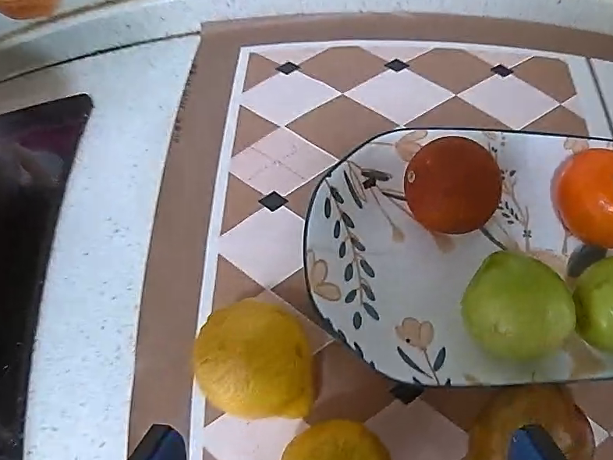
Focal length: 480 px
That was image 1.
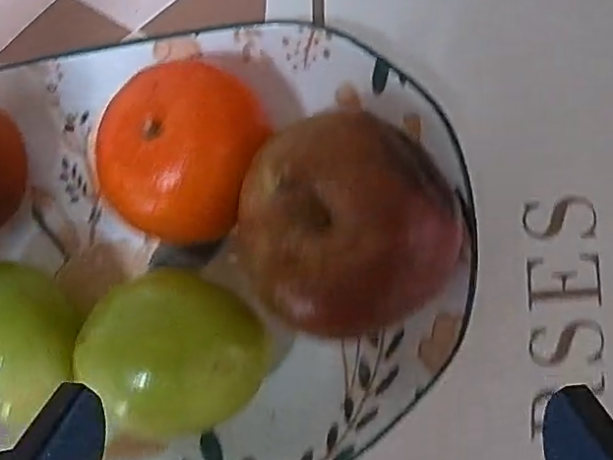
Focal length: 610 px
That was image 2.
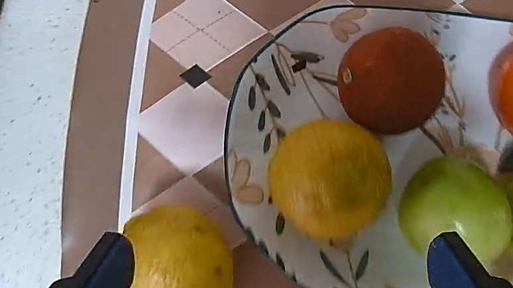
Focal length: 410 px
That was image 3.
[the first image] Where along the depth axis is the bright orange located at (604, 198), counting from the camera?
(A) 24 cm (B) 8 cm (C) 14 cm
A
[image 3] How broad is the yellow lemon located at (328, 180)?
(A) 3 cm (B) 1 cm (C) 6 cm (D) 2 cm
C
